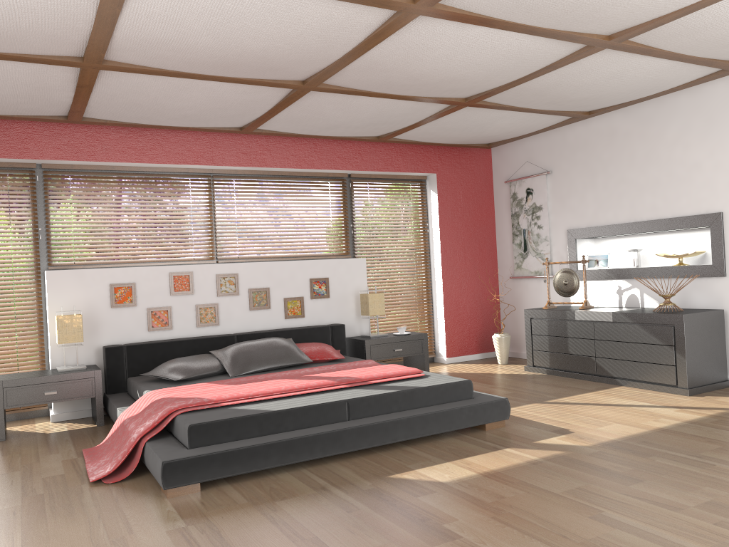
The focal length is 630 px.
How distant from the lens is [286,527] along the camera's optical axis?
263 centimetres

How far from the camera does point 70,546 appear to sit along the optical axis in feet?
8.37

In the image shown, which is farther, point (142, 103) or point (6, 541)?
point (142, 103)

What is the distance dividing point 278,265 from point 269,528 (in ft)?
11.6

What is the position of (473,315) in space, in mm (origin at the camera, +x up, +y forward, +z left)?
(-480, 7159, -1239)

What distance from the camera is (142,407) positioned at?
3992mm

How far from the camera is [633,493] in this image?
279cm

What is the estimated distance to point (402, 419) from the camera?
3.69m

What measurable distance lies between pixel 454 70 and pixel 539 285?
3.31 meters

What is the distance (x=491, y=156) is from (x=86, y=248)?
447 centimetres

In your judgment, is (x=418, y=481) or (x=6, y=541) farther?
(x=418, y=481)

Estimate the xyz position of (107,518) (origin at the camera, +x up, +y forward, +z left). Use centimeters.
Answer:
(-110, 285, 116)

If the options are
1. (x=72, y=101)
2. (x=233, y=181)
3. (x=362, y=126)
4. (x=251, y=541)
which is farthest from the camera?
(x=233, y=181)

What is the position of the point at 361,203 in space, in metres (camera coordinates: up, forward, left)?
(0.75, 6.71, 0.03)

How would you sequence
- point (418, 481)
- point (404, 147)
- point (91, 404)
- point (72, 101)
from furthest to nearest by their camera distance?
point (404, 147) > point (91, 404) > point (72, 101) > point (418, 481)

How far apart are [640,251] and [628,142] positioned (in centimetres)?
99

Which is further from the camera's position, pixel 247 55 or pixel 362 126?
pixel 362 126

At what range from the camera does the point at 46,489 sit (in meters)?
3.30

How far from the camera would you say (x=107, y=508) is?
297cm

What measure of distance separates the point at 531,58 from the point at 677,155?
80.7 inches

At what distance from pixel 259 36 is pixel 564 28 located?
172cm

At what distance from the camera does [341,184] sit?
6.59m

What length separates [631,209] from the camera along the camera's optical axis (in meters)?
5.72
